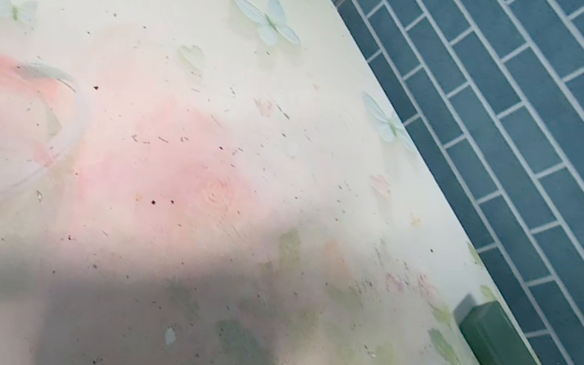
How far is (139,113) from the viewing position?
15.53 inches

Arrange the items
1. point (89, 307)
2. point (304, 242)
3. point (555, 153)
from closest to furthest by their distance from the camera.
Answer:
point (89, 307), point (304, 242), point (555, 153)

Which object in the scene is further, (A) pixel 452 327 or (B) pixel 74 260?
(A) pixel 452 327

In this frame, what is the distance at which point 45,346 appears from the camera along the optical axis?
25.3cm

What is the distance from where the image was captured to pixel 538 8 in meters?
0.744

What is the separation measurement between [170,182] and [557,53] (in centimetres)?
59.4

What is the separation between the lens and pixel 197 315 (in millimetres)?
349

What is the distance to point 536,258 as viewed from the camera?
2.561 ft

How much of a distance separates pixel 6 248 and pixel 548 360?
2.556 ft

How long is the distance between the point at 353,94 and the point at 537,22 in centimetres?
25.6

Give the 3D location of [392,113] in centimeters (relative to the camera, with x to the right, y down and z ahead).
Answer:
(14.5, -10.0, 78.1)

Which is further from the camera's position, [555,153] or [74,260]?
[555,153]

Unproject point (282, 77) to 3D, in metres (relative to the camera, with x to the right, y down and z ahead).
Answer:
(-0.018, -0.126, 0.602)

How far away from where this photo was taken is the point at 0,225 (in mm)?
259

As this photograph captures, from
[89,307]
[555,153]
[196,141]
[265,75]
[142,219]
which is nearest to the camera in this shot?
[89,307]

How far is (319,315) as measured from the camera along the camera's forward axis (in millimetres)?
451

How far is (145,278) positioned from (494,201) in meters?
0.624

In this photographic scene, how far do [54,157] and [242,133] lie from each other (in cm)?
22.1

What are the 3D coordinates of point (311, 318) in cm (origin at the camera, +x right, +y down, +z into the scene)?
(1.3, 11.9, 44.1)

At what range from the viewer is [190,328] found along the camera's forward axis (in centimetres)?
33.9

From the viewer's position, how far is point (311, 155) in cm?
56.5

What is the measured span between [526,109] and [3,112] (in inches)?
28.06

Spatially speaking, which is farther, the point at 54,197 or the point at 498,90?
the point at 498,90
